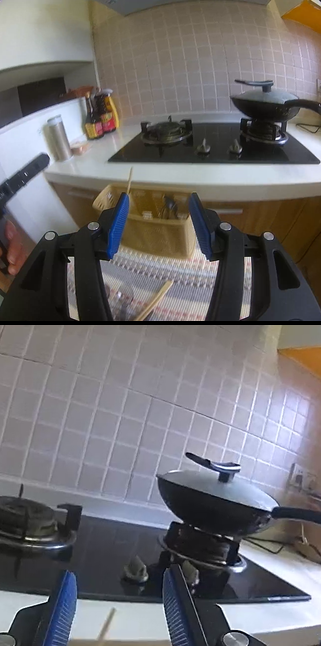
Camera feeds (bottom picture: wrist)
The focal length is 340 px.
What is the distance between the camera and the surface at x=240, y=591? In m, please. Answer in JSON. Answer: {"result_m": 0.597}
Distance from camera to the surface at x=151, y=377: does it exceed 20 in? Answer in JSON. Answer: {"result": true}
